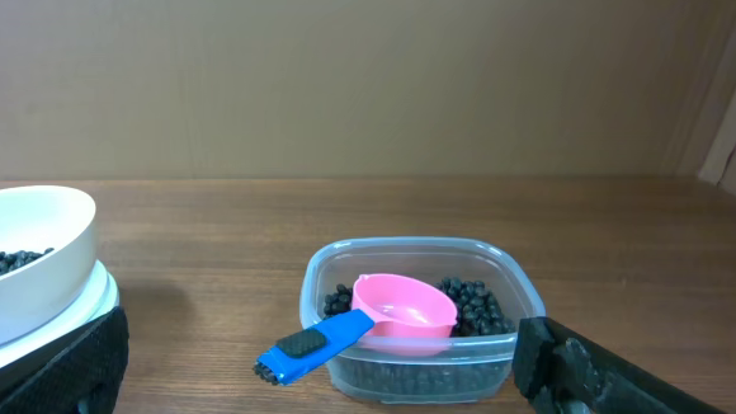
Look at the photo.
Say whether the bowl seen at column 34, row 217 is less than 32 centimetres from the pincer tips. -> No.
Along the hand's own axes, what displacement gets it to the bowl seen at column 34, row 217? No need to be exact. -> Left by 28 centimetres; down by 12 centimetres; forward by 27 centimetres.
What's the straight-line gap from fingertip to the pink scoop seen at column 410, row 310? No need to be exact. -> Around 24 centimetres.
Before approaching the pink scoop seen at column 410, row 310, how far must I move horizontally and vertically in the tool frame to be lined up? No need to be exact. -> Right by 6 centimetres; down by 15 centimetres.
